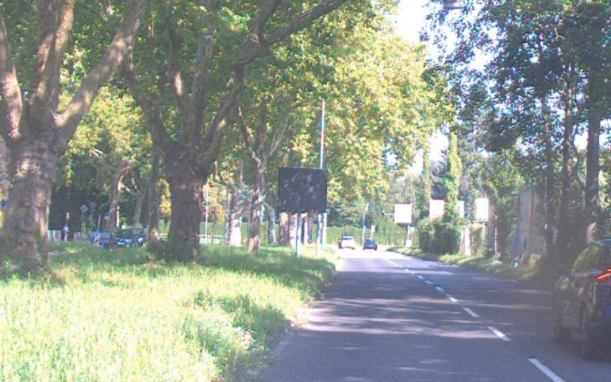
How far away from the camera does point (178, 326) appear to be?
47.2ft

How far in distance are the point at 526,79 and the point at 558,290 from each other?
6.32 m

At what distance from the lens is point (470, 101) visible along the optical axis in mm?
46759

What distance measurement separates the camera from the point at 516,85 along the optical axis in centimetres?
4044

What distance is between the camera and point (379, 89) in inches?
2260

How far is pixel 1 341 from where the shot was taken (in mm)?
10634

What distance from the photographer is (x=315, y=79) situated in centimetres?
5201

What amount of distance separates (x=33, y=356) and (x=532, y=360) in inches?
323

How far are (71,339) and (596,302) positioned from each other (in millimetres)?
7146

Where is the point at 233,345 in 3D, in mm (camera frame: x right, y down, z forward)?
(-786, 1614, 14152)

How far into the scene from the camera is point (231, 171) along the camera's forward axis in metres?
76.5

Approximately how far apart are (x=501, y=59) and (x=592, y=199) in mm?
10098

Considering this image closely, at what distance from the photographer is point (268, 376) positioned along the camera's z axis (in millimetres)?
14183

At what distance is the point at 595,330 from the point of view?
16058 mm

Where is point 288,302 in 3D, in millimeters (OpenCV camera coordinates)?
(-313, 1982, 23787)

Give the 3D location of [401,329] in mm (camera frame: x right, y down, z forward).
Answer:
(1645, 2240, 21695)
